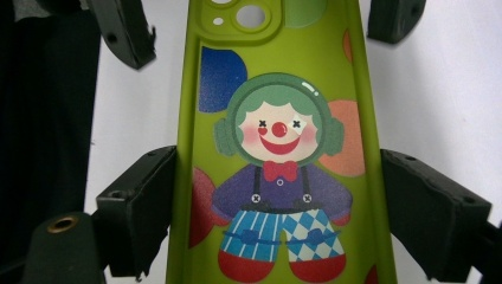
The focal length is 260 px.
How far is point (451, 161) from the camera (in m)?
0.166
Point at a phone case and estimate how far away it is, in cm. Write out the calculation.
Location: (280, 211)
Edge pixels: (178, 142), (377, 142)
Span in the image = 377 - 178 = 199 px
True span ~ 6.3 cm
Distance from the camera = focal length * true span / span in the image = 260 * 6.3 / 199 = 8.2 cm
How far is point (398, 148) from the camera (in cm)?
16.9
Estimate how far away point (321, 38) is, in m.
0.093
